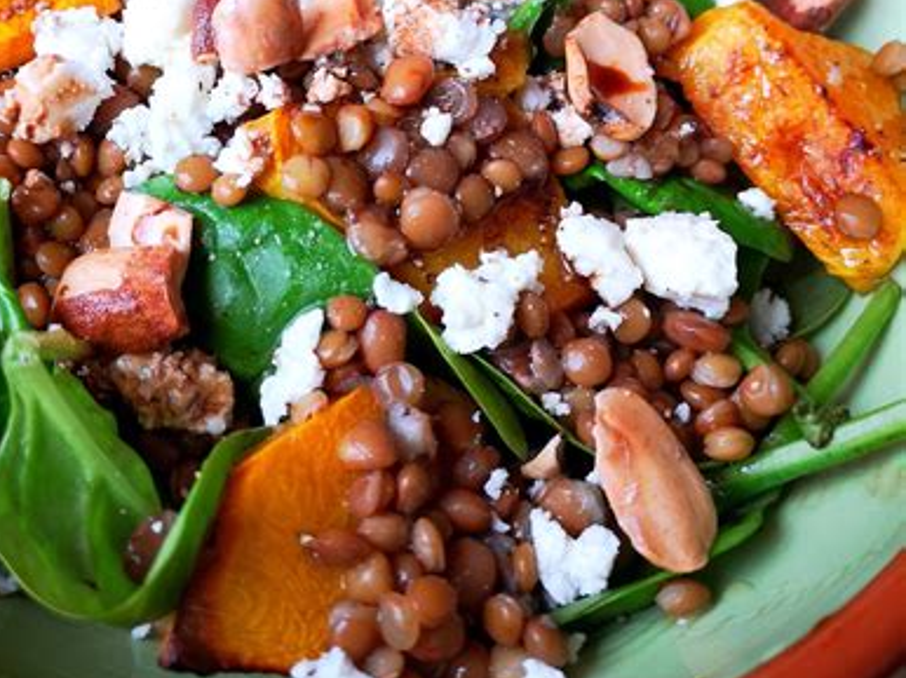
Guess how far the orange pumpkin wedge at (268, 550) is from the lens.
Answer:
0.307 m
